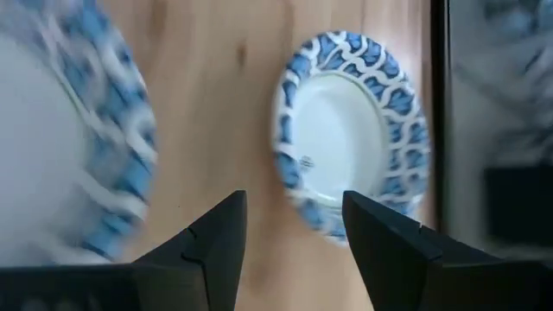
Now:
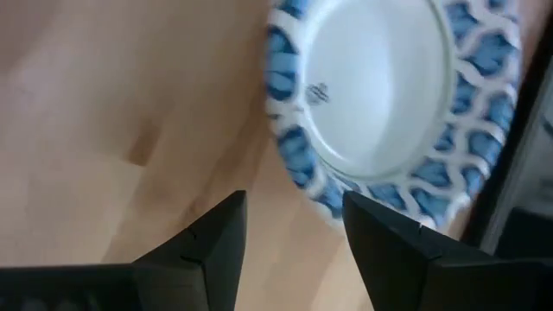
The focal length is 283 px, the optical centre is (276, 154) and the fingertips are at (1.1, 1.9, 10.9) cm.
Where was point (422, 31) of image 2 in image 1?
[355, 100]
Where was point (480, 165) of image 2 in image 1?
[420, 172]
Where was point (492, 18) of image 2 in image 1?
[394, 83]
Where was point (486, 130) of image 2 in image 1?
[416, 149]
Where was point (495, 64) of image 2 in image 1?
[406, 107]
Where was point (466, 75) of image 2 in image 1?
[391, 117]
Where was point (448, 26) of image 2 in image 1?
[370, 92]
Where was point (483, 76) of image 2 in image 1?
[401, 115]
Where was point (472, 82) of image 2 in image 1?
[396, 120]
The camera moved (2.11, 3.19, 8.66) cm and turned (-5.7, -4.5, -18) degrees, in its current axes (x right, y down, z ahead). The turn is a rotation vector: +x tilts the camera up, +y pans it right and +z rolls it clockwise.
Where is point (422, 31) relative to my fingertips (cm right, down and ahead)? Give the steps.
Same point in image 1: (355, 100)
Lens distortion: small
Without the rotation = (355, 100) rotated by (5.7, 4.5, 18) degrees = (399, 101)
Parallax in y = 101 − 31 = 70 px
Pixels from centre = 101 − 154 = -53 px
Depth = (focal length × move down − pixels from centre × move ahead) ÷ parallax = (283 × 3.19 − (-53) × 8.66) ÷ 70 = (902.77 − (-458.98)) ÷ 70 = 1361.75 ÷ 70 = 19.5 cm
Right of the camera ≈ 10.3 cm
Down from the camera ≈ -8.5 cm
From the fingertips = (right, down, depth) − fingertips = (10.3, -8.5, 19.5) − (1.1, 1.9, 10.9) = (9.2, -10.4, 8.6) cm
Between the fingers? no
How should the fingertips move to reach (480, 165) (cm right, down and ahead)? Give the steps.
Same point in image 1: (420, 172)
Lens distortion: small
Without the rotation = (420, 172) rotated by (5.7, 4.5, 18) degrees = (438, 193)
Parallax in x = 438 − 480 = -42 px
Pixels from centre = 438 − 276 = 162 px
Depth = (focal length × move right − pixels from centre × move ahead) ÷ parallax = (283 × 2.11 − 162 × 8.66) ÷ (-42) = (597.13 − 1402.92) ÷ (-42) = -805.79 ÷ (-42) = 19.2 cm
Right of the camera ≈ 14.1 cm
Down from the camera ≈ 0.7 cm
From the fingertips = (right, down, depth) − fingertips = (14.1, 0.7, 19.2) − (1.1, 1.9, 10.9) = (13.0, -1.2, 8.3) cm
Between the fingers? no
